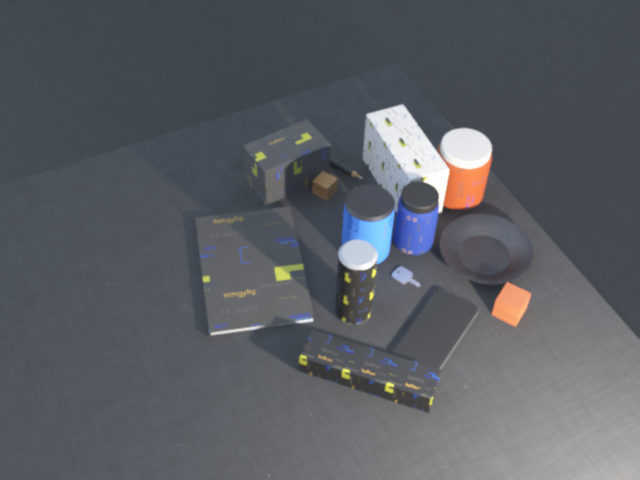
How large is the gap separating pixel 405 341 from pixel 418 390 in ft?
0.337

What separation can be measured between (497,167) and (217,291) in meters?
1.330

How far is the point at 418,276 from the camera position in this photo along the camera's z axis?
4.374 feet

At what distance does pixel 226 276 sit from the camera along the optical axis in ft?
4.308

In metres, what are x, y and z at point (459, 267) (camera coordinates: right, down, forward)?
(0.211, 0.042, 1.330)

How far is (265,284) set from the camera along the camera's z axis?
4.281ft

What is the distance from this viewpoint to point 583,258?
2.221 meters

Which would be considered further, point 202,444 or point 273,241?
point 273,241

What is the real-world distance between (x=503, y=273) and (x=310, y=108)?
0.480m

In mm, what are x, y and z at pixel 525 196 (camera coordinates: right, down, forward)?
(551, -117, 2357)

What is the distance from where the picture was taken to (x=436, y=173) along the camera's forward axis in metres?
1.337

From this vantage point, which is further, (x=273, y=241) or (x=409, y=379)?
(x=273, y=241)

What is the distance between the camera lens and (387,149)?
1376mm

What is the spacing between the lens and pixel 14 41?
274.8 cm

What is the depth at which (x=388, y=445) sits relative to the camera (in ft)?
3.770

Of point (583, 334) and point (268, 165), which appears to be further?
point (268, 165)

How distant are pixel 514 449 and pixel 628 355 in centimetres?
23.6
